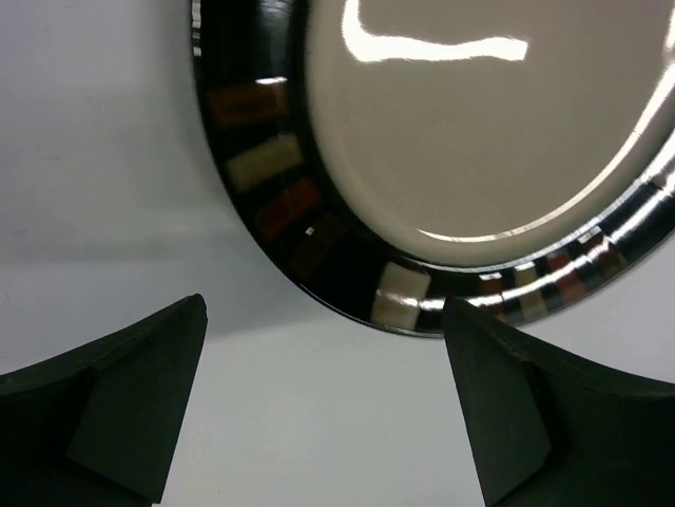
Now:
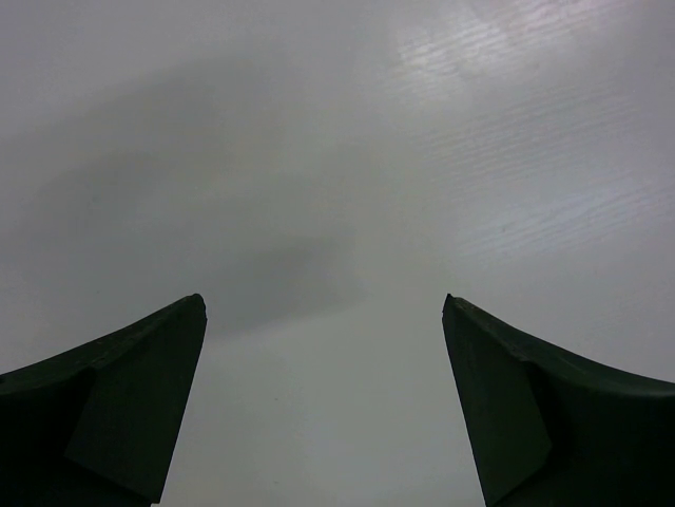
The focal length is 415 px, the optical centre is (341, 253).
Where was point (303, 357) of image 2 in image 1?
[272, 452]
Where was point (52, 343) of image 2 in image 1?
out of view
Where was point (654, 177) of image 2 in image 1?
[655, 322]
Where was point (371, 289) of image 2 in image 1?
[379, 390]
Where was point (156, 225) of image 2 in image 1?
[126, 287]
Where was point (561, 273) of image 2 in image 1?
hidden
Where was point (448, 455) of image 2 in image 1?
out of view
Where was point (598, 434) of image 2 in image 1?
on the gripper
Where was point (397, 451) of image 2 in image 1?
out of view
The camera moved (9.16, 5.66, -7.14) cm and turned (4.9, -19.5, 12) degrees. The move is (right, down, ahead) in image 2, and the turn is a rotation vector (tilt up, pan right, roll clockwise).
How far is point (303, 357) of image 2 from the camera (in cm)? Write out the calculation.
Same point in image 1: (272, 452)
Lens distortion: small
Without the rotation = (272, 452) rotated by (-4.9, 19.5, -12) degrees = (464, 498)
Disparity in x = 464 - 303 = 161 px
Pixels from centre = 464 - 341 = 123 px
Depth = (focal length * move right - pixels from centre * move ahead) / disparity = (415 * 9.16 - 123 * (-7.14)) / 161 = (3801.4 - (-878.22)) / 161 = 4679.62 / 161 = 29.1 cm
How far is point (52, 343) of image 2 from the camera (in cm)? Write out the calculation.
Same point in image 1: out of view, so can't triangulate
Estimated depth ~ 27.9 cm
